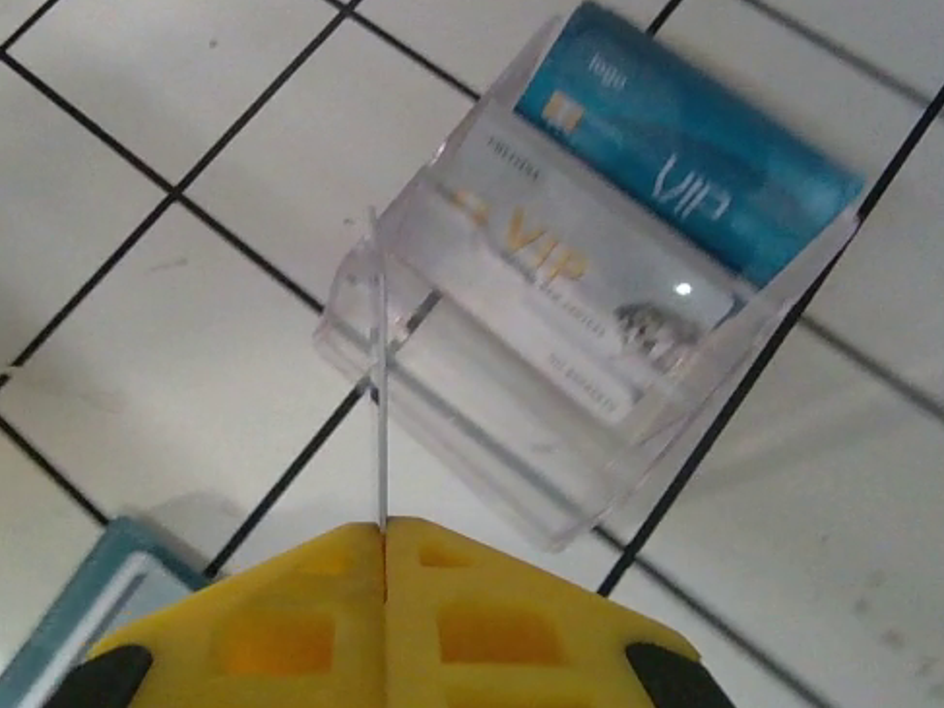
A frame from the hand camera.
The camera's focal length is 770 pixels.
If you were moving the blue card at pixel (694, 148) instead, would you move it left or right, as the camera sees it, to put it dead centre? left
Would a line sliding down from the top of the photo reach the blue card at pixel (694, 148) before the white VIP card at pixel (559, 274)? yes
